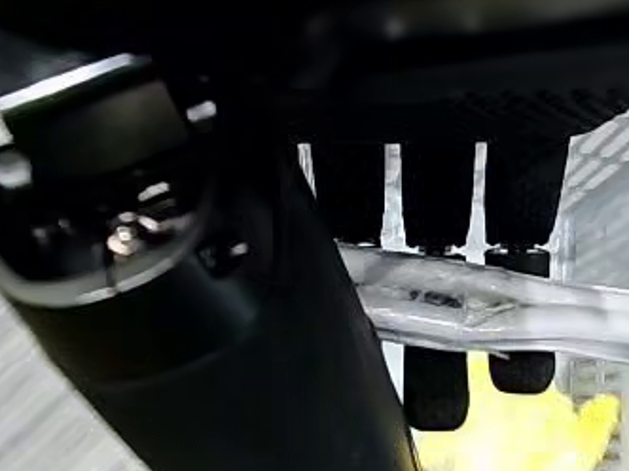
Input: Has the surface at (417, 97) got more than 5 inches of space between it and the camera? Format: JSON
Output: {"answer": false}
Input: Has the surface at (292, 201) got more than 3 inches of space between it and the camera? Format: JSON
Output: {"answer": false}
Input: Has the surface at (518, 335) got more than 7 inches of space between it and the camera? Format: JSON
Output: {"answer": false}
